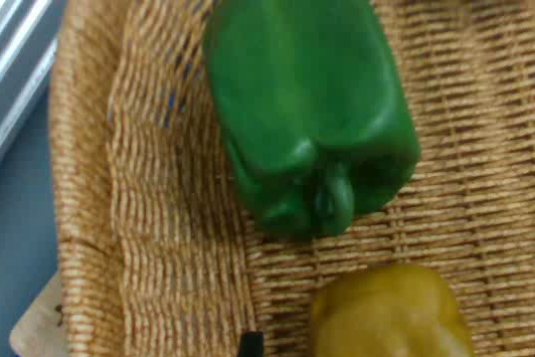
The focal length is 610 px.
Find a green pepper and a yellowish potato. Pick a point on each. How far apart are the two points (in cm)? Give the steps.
Green pepper: at (311, 110), depth ≈ 18.8 cm
Yellowish potato: at (393, 351), depth ≈ 18.5 cm
Offset across the image ≈ 7.8 cm
Depth offset = 18.8 - 18.5 = 0.3 cm
Distance = √(offset across the image² + depth offset²) = √(7.8² + 0.3²) = 7.8 cm
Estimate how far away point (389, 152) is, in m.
0.19
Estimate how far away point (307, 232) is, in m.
0.23
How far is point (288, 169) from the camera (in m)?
0.19
